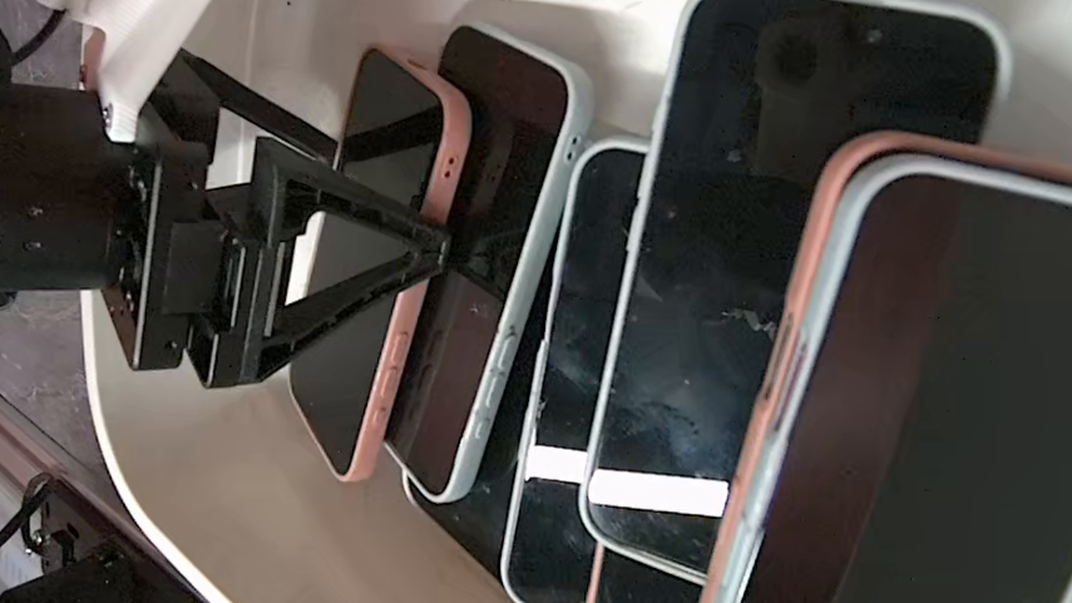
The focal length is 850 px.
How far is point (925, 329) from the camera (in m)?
0.20
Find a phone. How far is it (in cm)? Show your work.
Pixel: (532, 95)
Opposite edges: (458, 498), (521, 42)
Size in the image = √((521 - 458)² + (498 - 42)²) = 460 px
Actual size ≈ 15.3 cm
Distance = focal length × actual size / size in the image = 850 × 15.3 / 460 = 28.3 cm
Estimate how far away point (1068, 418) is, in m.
0.19
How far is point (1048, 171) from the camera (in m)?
0.19
